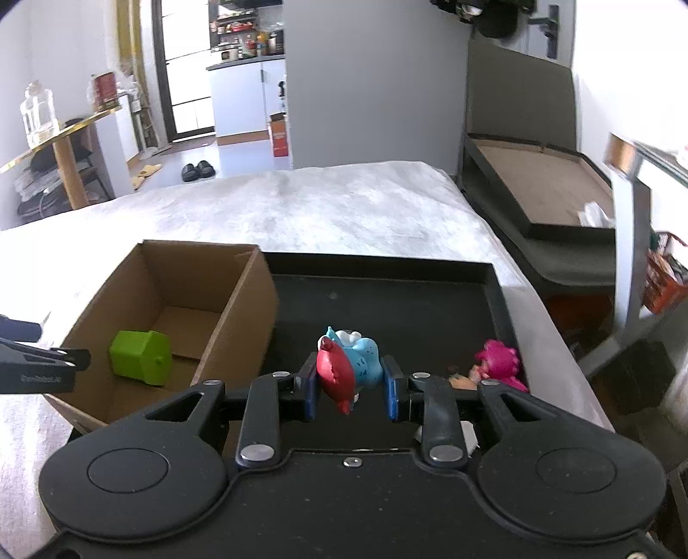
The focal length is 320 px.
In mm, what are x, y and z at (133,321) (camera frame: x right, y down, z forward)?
(-228, 41, 273)

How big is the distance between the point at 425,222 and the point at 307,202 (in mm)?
210

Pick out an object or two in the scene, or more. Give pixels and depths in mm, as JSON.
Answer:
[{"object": "cardboard box", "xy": [254, 310], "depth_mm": 250}, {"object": "black tray", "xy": [387, 275], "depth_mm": 374}]

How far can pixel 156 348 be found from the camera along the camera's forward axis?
250 mm

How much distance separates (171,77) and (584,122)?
3.30 metres

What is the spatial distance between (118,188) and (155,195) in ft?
4.20

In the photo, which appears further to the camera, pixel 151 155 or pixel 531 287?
pixel 151 155

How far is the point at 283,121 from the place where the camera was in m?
1.89

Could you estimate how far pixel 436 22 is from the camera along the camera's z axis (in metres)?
1.10

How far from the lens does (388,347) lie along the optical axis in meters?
0.30

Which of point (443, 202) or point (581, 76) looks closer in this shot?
point (443, 202)

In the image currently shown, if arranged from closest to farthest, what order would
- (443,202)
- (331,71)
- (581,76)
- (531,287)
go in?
(531,287), (443,202), (581,76), (331,71)

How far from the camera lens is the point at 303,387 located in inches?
3.69

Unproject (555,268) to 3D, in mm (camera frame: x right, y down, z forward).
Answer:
(316, -22, 430)

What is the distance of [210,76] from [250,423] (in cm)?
284.6

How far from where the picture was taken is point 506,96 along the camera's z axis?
0.65 metres

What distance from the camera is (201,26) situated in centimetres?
201.0

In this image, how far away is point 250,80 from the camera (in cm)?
210.9
